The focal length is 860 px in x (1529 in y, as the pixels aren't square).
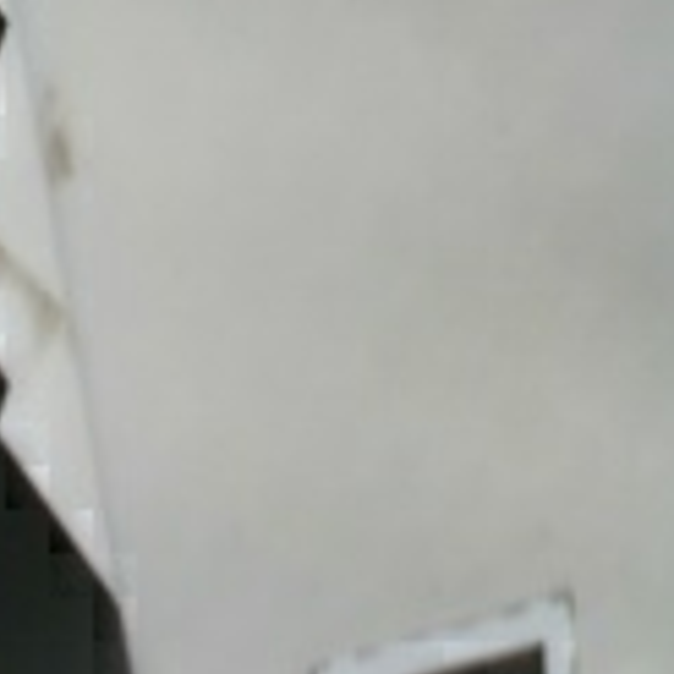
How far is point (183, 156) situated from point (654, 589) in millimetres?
51

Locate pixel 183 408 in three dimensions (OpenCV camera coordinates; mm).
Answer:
(-13, 3, 76)

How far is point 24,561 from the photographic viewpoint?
0.290m

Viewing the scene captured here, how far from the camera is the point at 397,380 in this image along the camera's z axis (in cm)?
7.7

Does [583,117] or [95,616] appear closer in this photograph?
[583,117]

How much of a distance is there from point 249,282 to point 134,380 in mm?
11

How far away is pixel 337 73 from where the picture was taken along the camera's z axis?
0.067m

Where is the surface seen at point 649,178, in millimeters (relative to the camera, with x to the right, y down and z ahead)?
(26, -7, 71)

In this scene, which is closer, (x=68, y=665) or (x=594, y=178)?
(x=594, y=178)

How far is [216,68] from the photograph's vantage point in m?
0.067

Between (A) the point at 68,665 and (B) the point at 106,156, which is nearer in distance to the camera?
(B) the point at 106,156

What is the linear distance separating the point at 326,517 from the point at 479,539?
1.5 centimetres

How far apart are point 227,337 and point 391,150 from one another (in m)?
0.017

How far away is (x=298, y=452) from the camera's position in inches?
3.08

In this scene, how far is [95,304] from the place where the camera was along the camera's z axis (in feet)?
0.237

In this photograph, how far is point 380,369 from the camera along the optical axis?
76 mm

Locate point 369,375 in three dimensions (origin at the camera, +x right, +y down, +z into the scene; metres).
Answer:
(0.003, 0.002, 0.076)

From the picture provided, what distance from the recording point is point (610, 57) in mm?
68

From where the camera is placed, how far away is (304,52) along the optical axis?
0.219 feet

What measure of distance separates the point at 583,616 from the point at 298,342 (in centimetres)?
3.3
